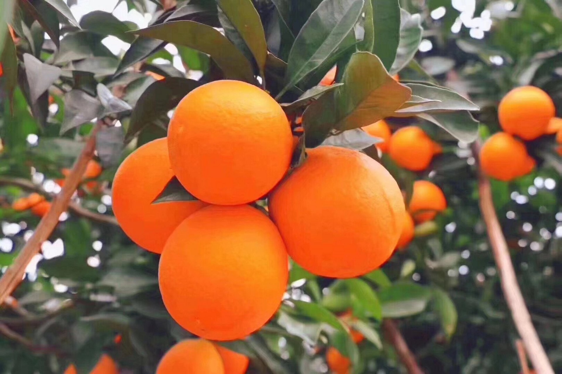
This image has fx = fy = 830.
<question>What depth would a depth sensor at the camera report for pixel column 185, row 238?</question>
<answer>47.3 centimeters.</answer>
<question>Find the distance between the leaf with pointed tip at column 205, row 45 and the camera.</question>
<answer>50.1 centimeters.</answer>
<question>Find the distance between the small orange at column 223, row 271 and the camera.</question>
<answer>46.5 centimeters.</answer>
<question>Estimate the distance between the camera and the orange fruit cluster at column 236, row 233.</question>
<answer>47.4 centimeters.</answer>
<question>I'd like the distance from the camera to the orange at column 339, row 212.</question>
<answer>47.0 centimeters.</answer>
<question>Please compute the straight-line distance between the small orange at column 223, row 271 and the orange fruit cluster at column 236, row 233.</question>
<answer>2.4 centimeters.</answer>
